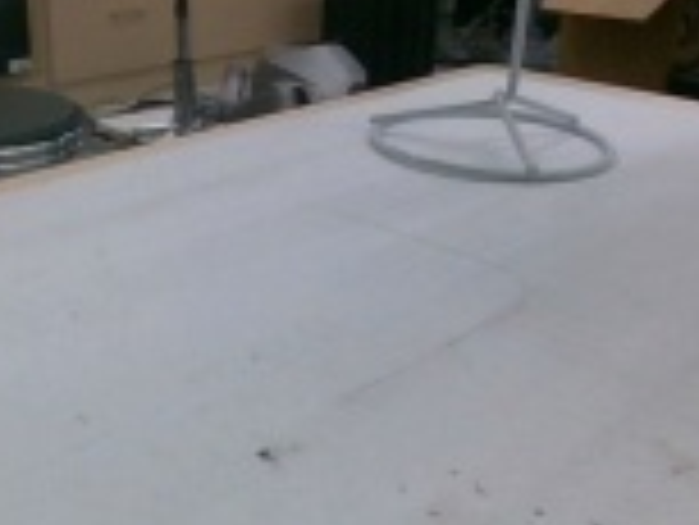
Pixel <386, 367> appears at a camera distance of 33 centimetres.
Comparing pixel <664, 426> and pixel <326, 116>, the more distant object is pixel <326, 116>.
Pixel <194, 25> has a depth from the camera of 308 centimetres.
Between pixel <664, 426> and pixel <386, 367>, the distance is 9 centimetres.
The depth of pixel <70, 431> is 28 centimetres.
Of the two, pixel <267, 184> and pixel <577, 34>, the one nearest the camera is pixel <267, 184>.
